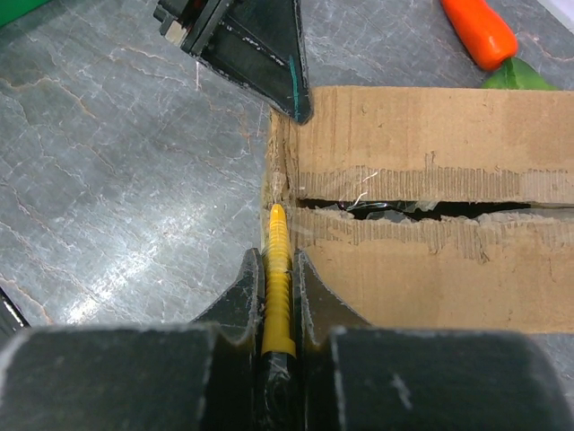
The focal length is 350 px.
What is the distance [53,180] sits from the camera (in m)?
0.376

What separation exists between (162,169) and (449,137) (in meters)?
0.289

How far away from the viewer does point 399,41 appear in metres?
0.426

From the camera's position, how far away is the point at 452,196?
0.706ft

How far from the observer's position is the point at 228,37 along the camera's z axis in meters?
0.187

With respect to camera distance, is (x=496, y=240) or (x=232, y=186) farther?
(x=232, y=186)

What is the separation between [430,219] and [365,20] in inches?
12.77

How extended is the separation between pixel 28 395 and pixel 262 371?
61 millimetres

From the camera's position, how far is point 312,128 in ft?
0.724

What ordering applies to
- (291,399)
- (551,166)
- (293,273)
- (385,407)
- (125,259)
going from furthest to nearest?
(125,259)
(551,166)
(293,273)
(291,399)
(385,407)

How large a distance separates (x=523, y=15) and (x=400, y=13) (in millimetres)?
160

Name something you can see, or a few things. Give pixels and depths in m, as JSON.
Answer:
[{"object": "yellow ribbed cutter", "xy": [279, 270], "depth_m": 0.126}, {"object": "box", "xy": [430, 144], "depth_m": 0.221}]

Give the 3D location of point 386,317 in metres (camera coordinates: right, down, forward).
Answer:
(0.057, 0.058, 0.199)

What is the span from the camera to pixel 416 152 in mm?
219

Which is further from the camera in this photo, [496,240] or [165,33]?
[496,240]

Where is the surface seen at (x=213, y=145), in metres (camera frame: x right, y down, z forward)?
(-0.081, -0.079, 0.392)

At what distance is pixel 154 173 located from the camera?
15.07 inches

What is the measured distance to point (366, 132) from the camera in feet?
0.717
